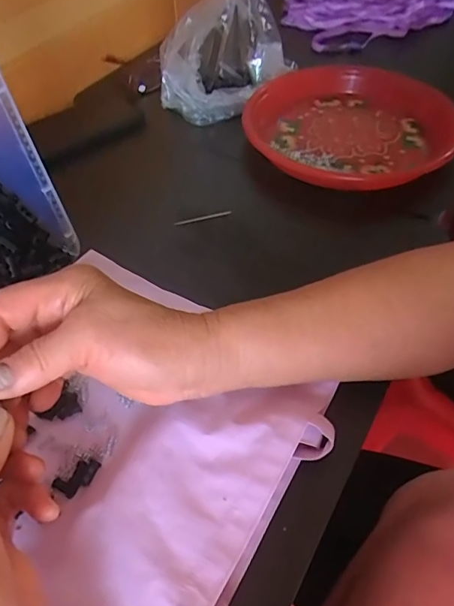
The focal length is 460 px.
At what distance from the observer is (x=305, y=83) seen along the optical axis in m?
0.592

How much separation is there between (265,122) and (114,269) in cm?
27.2

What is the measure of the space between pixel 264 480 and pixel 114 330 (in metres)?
0.131

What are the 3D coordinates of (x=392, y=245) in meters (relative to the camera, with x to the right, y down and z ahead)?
(0.184, -0.064, 0.524)

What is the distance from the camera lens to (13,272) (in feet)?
1.273

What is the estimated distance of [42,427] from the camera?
1.059 ft

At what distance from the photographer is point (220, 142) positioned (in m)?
0.574

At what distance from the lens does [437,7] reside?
76.4 centimetres

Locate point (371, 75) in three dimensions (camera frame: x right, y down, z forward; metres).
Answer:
(0.180, -0.281, 0.595)

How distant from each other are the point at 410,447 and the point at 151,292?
1.578ft

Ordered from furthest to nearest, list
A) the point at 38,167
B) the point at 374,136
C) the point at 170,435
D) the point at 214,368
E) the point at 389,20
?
the point at 389,20, the point at 374,136, the point at 38,167, the point at 170,435, the point at 214,368

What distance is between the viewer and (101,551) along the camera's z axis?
0.256 meters

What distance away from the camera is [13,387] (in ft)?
0.771

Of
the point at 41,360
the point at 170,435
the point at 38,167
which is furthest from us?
the point at 38,167

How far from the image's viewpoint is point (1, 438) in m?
0.227

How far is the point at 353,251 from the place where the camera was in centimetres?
54.6

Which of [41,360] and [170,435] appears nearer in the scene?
[41,360]

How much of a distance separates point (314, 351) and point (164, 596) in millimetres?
159

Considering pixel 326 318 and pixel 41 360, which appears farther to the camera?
pixel 326 318

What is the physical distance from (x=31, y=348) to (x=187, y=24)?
44.9 centimetres

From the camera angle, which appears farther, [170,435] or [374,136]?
[374,136]

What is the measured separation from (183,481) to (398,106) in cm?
52.5

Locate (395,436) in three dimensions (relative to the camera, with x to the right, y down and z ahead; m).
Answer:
(0.250, 0.199, 0.680)
